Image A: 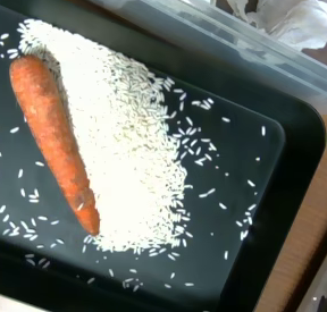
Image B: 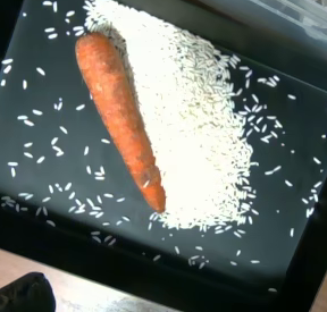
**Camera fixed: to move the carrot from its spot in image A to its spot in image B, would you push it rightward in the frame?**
yes

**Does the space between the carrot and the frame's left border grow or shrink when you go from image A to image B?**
grow

